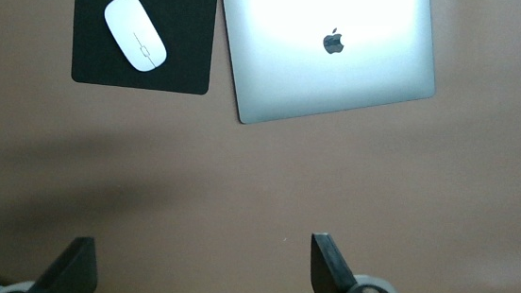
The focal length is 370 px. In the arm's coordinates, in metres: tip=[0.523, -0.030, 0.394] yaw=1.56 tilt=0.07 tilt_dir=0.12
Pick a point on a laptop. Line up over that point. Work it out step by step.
Laptop: at (333, 39)
Going straight down, the gripper lands at: (219, 105)
Offset right in the picture ≈ 0.171 m
Offset up in the picture ≈ 0.096 m
Picture right, in the arm's axes = (cos(yaw), sin(yaw)) = (cos(1.56), sin(1.56)) = (0.011, 1.000)
Picture up, in the arm's axes = (-sin(yaw), cos(yaw)) = (-1.000, 0.011)
Move = offset right · picture right + offset up · picture up = 0.171 · (0.011, 1.000) + 0.096 · (-1.000, 0.011) = (-0.094, 0.172) m
Goal = tip + move = (0.523, -0.030) + (-0.094, 0.172) = (0.429, 0.142) m
Distance to move = √((-0.094)² + 0.172²) = 0.196 m
Lined up before the move (within 0.02 m)? 0.196 ≥ 0.02, so no
